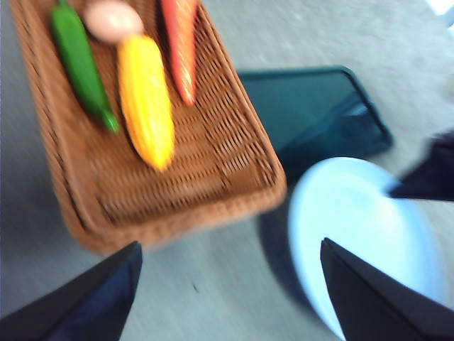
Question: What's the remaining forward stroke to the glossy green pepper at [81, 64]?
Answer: About 22.3 cm, forward only.

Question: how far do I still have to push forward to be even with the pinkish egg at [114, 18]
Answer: 26.6 cm forward.

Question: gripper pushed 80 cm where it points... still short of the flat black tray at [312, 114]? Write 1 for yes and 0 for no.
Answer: 0

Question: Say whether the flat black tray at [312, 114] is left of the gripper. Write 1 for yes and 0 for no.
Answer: 0

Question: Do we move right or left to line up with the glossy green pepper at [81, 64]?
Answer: left

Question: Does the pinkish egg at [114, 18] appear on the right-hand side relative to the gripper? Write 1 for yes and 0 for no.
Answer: 0

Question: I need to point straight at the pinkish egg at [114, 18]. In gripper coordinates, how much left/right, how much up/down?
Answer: It's 12.4 cm left and 10.1 cm up in the gripper's frame.

